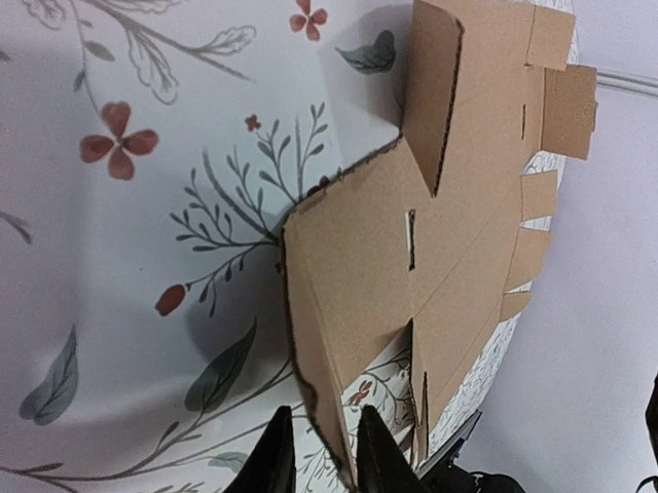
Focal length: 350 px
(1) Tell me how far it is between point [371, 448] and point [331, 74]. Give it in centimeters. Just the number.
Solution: 9.5
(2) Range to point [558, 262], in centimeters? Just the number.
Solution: 55.9
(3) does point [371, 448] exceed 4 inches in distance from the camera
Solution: Nope
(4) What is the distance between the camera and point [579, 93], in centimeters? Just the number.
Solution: 22.5
